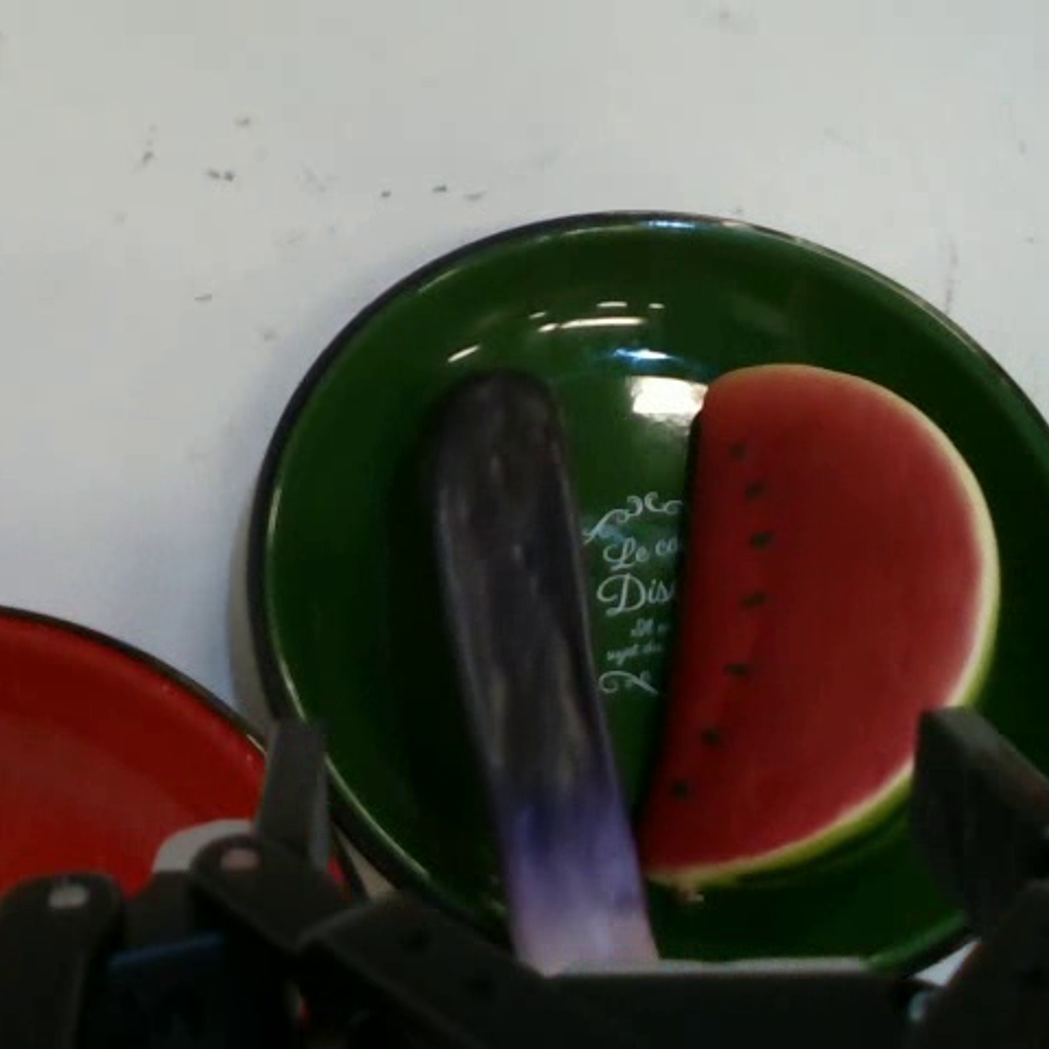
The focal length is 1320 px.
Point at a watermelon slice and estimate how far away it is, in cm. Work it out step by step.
Pixel: (842, 573)
Edges: (678, 618), (987, 663)
Span in the image = √((987 - 678)² + (663 - 618)²) = 312 px
Actual span ≈ 8.1 cm
Distance from the camera = focal length × actual span / span in the image = 1320 × 8.1 / 312 = 34.3 cm
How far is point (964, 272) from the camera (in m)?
0.43
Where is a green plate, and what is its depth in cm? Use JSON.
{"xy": [623, 307], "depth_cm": 40.4}
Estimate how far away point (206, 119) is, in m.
0.45
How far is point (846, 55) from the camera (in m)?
0.47
